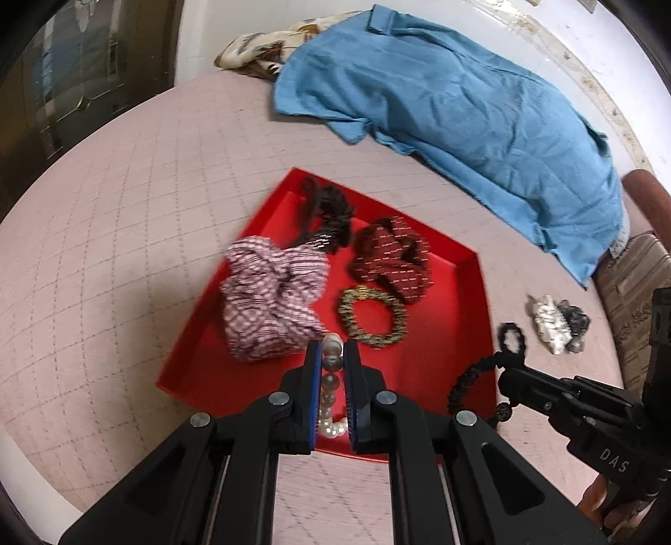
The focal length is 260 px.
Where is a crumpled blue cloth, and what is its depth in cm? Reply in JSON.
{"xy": [461, 109], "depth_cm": 38.4}
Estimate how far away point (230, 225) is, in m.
0.226
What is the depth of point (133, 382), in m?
0.124
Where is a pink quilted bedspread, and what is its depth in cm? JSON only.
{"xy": [126, 234], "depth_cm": 18.3}
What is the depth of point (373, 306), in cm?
21.7
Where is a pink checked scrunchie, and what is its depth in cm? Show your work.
Position in the image: (272, 297)
Opposite edges: (270, 357), (275, 245)
Size in the image = sqrt((275 - 270)**2 + (357 - 245)**2) = 112 px
Real size ~ 7.6 cm
Depth = focal length * real size / size in the image = 260 * 7.6 / 112 = 17.6 cm
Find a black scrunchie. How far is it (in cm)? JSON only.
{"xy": [325, 218], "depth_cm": 22.2}
